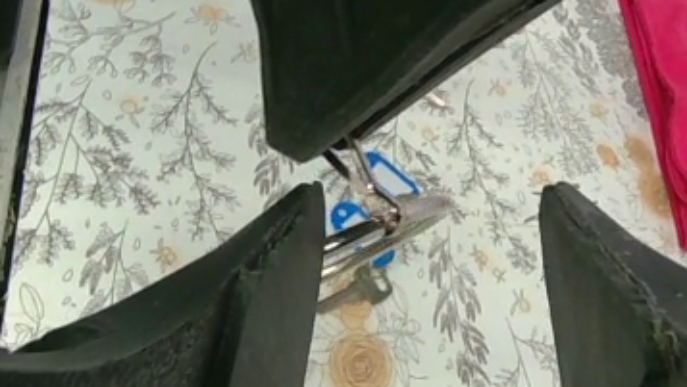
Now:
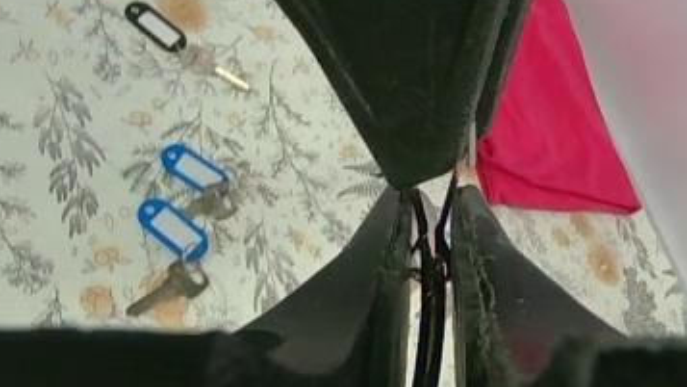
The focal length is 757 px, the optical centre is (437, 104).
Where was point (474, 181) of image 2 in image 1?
[668, 223]
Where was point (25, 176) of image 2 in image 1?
[235, 167]
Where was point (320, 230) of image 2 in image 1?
[505, 253]
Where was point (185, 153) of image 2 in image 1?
[380, 162]
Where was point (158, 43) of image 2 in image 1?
hidden
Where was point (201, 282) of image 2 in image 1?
[384, 289]
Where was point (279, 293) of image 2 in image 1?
[460, 312]
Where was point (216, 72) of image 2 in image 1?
hidden
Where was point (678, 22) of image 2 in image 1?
out of view
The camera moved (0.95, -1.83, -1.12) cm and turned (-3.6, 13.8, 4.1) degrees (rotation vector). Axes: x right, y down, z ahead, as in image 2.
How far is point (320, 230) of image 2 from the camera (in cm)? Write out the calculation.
Match in image 1: (505, 253)
Lens distortion: small
Without the rotation = (505, 253) rotated by (3.6, -13.8, -4.1) degrees = (331, 206)
Shift in y = 206 − 230 = -24 px
Pixels from centre = 206 − 104 = 102 px
Depth = (focal length × move down − pixels from centre × move ahead) ÷ shift = (757 × (-1.83) − 102 × (-1.12)) ÷ (-24) = (-1385.31 − (-114.24)) ÷ (-24) = -1271.07 ÷ (-24) = 53.0 cm
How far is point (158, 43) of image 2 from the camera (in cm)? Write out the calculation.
Match in image 1: hidden, so can't triangulate
Estimated depth ≈ 52.8 cm
